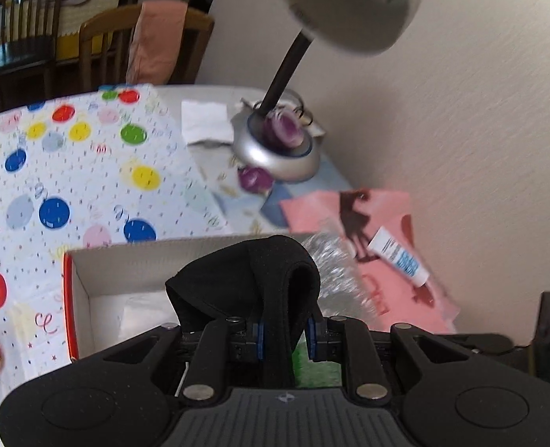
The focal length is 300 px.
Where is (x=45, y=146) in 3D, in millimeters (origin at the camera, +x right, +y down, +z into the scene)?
(-341, -116, 327)

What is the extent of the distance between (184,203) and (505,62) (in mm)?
519

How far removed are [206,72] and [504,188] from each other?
3.050 ft

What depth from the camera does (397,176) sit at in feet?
1.684

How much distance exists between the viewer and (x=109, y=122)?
1.304 feet

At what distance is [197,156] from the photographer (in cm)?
43.0

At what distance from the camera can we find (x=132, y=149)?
390mm

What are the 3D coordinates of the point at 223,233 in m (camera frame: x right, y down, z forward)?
(-0.066, 0.012, 0.374)

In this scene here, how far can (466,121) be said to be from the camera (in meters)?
0.380

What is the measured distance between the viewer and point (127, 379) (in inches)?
2.18

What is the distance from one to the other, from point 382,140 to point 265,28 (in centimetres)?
43.5

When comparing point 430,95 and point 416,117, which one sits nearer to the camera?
point 430,95

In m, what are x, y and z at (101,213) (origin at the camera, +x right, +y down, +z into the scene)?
(-0.215, -0.014, 0.320)

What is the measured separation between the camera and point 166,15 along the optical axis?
681mm

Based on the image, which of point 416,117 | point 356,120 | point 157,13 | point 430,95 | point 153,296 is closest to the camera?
point 153,296

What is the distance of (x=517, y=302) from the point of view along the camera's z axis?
0.370 metres

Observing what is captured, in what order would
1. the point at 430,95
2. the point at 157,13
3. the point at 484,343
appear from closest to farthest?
the point at 484,343, the point at 430,95, the point at 157,13

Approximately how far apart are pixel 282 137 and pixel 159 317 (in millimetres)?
301

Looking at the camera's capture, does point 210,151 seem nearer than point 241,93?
Yes

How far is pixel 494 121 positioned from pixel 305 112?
0.391 metres

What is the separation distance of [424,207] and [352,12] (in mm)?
379

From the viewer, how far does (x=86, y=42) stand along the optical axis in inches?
22.79

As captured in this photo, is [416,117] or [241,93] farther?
[241,93]
